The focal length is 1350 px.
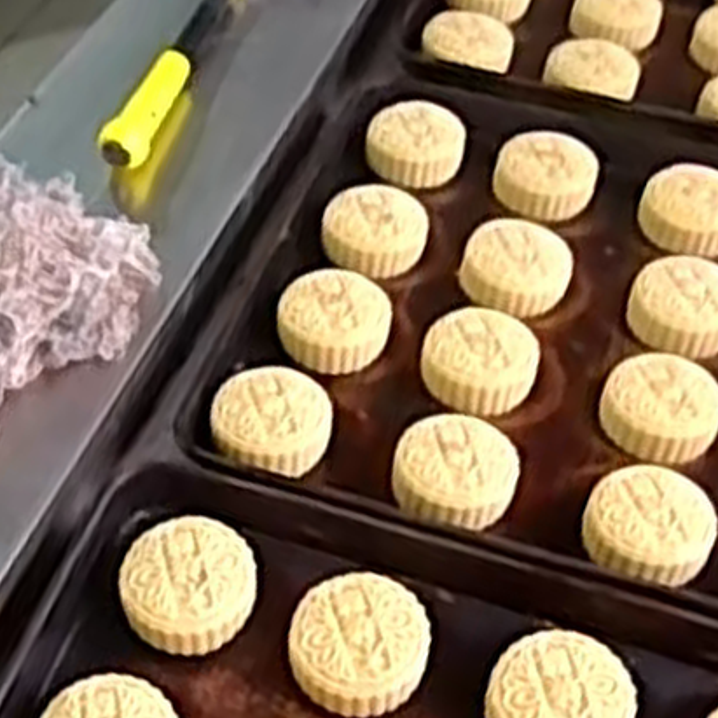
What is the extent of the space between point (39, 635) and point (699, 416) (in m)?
0.390

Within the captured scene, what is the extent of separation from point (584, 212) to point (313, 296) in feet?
0.752

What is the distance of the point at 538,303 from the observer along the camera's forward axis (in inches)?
34.17

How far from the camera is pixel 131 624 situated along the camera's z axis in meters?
0.657

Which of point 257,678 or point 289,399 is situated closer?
point 257,678

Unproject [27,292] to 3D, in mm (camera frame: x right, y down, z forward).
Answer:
(-184, -37, 743)

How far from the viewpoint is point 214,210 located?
87.5 cm

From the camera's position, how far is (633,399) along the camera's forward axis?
2.611 ft

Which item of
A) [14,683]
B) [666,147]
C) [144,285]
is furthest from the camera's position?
[666,147]

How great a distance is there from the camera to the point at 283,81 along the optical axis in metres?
0.999

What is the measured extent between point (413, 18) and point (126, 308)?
0.427m

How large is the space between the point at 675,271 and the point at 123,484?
382mm

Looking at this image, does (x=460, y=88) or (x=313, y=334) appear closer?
(x=313, y=334)

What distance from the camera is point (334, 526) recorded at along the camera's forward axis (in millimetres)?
692

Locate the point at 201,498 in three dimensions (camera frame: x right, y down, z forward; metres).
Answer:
(-0.082, 0.073, 0.698)

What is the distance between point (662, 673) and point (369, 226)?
355mm

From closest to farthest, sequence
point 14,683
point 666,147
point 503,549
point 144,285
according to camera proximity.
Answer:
point 14,683, point 503,549, point 144,285, point 666,147

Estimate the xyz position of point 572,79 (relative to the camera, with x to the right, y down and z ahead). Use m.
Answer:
(0.156, -0.205, 1.027)

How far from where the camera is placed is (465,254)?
883 millimetres

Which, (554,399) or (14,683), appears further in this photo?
(554,399)

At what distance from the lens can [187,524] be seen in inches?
26.96

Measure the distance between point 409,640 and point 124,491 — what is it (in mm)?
168

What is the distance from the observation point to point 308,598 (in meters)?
0.661
